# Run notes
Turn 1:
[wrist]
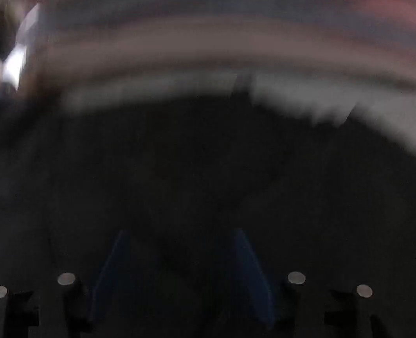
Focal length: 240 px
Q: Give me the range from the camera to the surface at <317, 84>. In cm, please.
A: 31.5 cm
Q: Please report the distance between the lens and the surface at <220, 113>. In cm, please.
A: 25.2 cm
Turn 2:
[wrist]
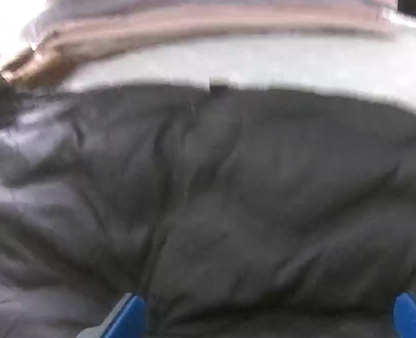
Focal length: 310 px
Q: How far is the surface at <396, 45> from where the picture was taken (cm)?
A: 61.3 cm
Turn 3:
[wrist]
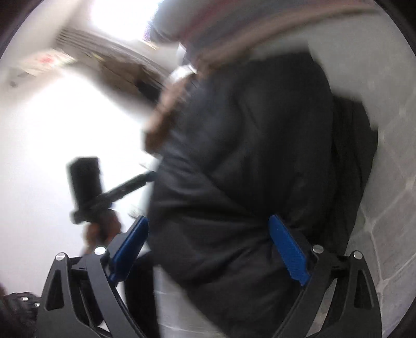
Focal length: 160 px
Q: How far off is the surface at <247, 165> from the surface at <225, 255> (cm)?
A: 7.0 cm
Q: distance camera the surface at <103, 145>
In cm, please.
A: 117.2 cm
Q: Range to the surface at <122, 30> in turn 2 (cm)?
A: 62.8 cm
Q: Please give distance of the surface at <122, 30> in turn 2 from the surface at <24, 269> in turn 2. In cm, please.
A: 59.0 cm
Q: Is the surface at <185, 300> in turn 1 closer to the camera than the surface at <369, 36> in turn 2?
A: Yes
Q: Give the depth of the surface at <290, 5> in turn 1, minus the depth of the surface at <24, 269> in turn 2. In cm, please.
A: 14.7 cm
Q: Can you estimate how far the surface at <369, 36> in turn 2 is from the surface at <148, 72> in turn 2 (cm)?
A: 54.2 cm
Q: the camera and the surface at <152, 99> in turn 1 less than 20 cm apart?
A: No
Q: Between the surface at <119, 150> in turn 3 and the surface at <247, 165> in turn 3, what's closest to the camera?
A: The surface at <247, 165> in turn 3
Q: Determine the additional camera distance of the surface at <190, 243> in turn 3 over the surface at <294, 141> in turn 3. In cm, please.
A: 2.4 cm
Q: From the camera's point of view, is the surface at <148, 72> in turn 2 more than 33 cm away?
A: Yes
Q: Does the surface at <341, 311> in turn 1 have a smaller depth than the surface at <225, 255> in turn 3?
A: Yes
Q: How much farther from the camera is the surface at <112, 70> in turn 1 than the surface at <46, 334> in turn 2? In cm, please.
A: 23.8 cm
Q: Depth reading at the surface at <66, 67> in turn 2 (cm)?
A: 63.1 cm
